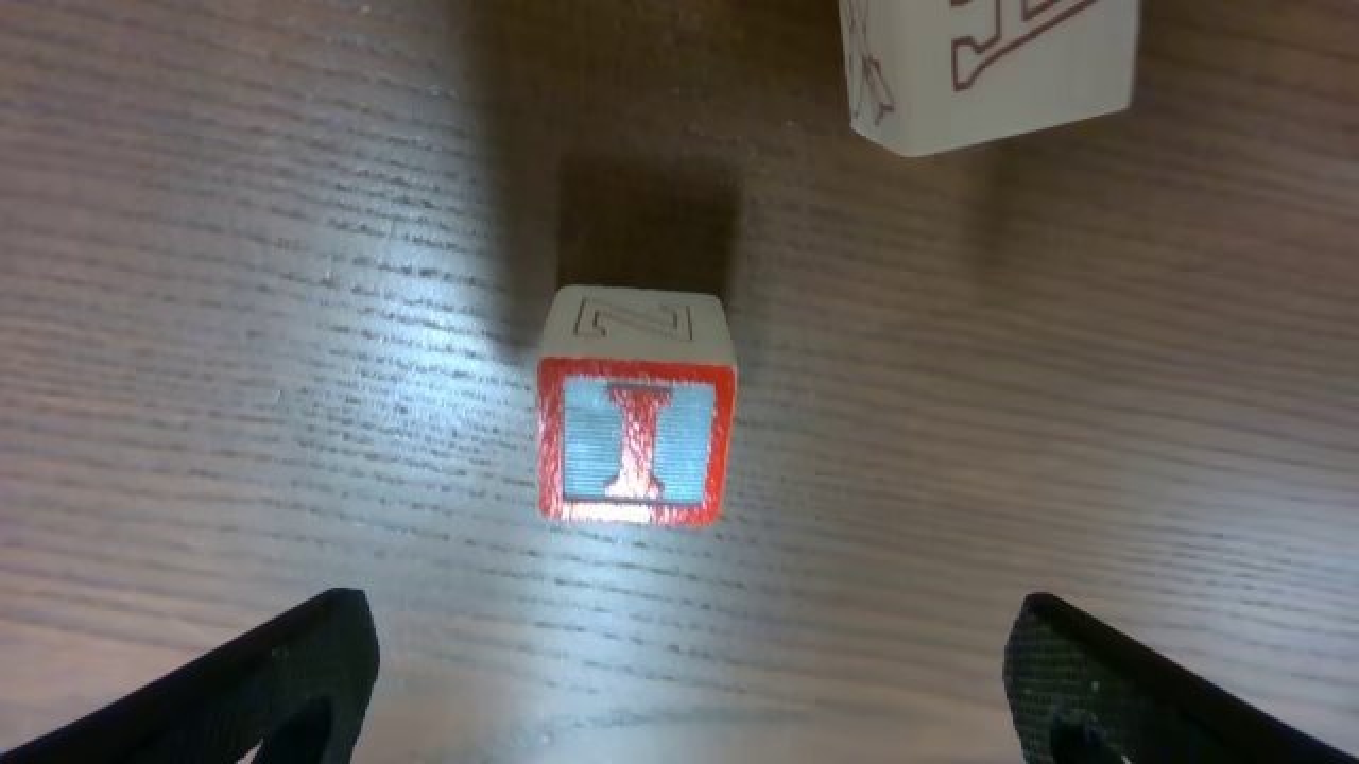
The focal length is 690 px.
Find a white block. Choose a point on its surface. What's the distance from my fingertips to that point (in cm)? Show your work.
Where the fingertips would meet: pixel (677, 626), depth ~ 9.5 cm
White block: pixel (629, 325), depth ~ 11.1 cm
Ahead = object depth - fingertip depth = 11.1 - 9.5 = 1.6 cm
Right of the fingertips ~ -0.8 cm
Down from the fingertips ~ -4.3 cm
Straight-line distance = sqrt(ahead**2 + right**2 + down**2) = sqrt(1.6**2 + (-0.8)**2 + (-4.3)**2) = 4.7 cm
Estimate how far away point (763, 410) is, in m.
0.140
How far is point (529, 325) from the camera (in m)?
0.129
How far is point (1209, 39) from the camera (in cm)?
11.2
